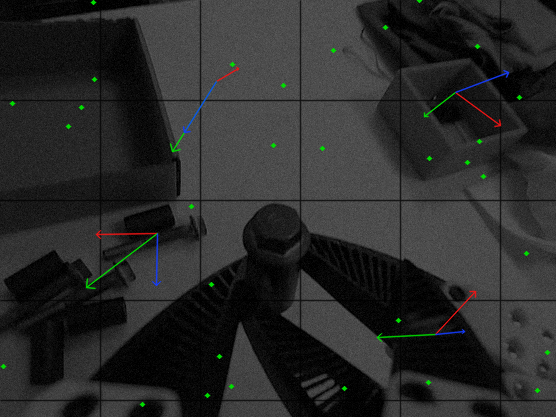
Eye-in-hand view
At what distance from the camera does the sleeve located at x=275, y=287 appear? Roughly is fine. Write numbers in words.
one hundred thirty-two millimetres
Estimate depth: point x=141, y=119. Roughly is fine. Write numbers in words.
three hundred forty-six millimetres
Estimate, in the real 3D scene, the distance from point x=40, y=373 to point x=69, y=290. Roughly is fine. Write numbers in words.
fifty-five millimetres
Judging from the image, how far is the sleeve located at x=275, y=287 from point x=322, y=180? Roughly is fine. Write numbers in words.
two hundred thirty-eight millimetres
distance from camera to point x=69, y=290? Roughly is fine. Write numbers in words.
two hundred sixty-six millimetres
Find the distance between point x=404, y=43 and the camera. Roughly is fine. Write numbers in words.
four hundred fifty-eight millimetres
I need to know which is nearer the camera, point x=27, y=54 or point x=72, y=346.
point x=72, y=346
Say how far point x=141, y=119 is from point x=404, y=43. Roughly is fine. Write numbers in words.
three hundred twelve millimetres
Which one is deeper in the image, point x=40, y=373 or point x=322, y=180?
point x=322, y=180
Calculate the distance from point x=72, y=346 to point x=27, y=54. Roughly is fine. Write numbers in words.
two hundred thirty-four millimetres
